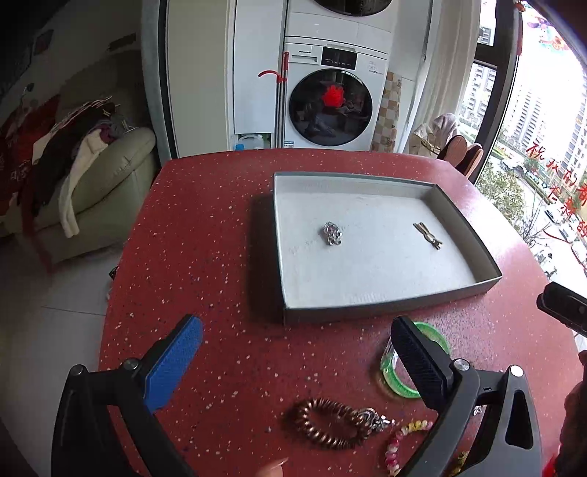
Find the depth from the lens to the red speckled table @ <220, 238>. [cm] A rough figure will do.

Approximately 26cm

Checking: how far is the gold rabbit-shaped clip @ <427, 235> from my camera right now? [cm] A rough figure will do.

Approximately 29cm

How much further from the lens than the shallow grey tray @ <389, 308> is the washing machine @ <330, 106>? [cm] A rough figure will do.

Approximately 88cm

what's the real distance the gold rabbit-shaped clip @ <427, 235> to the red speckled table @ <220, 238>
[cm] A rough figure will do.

Approximately 28cm

